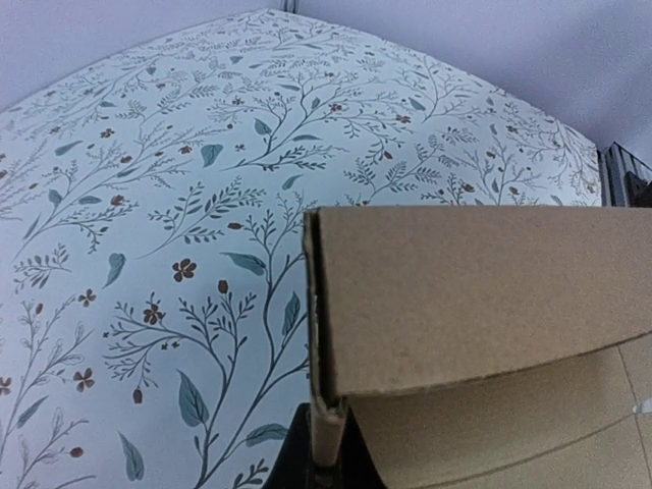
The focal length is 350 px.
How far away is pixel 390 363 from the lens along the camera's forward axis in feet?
0.168

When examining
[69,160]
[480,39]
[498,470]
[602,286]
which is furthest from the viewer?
[480,39]

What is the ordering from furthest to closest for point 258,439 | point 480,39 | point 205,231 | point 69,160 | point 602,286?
point 480,39 > point 69,160 > point 205,231 > point 258,439 > point 602,286

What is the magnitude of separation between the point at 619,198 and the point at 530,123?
0.167 metres

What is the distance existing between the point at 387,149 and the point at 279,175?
111 millimetres

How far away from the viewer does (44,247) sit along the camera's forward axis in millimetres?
202

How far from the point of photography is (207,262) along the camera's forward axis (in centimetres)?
21.4

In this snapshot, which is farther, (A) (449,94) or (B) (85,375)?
(A) (449,94)

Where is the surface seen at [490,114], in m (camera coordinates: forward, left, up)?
(0.412, -0.226, 0.168)

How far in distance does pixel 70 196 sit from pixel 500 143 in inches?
17.54

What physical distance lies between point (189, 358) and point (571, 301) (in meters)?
0.176

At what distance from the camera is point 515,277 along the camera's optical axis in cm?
6.7

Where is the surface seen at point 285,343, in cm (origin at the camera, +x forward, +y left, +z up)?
(18.7, 2.1, -5.8)

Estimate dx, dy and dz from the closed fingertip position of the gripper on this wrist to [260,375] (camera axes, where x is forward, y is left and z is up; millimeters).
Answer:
(80, 33, -19)

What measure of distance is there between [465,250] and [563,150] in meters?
0.454

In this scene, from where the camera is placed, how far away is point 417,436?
128mm

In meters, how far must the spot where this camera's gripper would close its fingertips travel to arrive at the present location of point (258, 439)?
0.081

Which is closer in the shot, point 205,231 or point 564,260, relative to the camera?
point 564,260

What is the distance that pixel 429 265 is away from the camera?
6.8 centimetres

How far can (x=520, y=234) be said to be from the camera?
0.078 metres

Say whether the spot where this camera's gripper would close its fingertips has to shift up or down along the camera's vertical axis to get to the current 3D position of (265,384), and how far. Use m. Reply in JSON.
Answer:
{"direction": "down", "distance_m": 0.023}

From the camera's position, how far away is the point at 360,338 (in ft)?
0.179

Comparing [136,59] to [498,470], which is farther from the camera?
[136,59]

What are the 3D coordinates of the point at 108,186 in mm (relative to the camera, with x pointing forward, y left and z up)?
(248, 177, 43)

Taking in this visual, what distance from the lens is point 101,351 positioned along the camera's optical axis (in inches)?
6.49

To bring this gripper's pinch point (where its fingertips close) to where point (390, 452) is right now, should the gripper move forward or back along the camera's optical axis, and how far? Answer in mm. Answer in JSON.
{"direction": "forward", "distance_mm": 31}

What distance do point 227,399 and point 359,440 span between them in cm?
11.3
